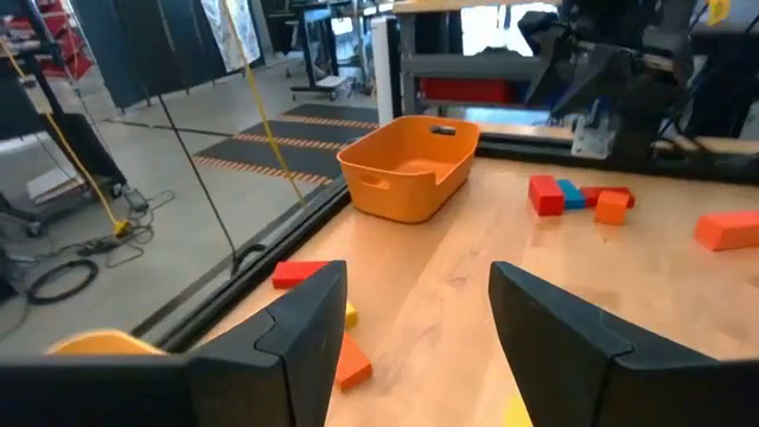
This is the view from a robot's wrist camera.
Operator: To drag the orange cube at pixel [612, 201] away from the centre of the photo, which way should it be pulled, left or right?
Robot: right
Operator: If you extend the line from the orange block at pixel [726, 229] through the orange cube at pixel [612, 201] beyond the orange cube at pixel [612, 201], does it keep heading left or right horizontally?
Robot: left
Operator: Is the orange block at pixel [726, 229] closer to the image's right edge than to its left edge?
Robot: yes
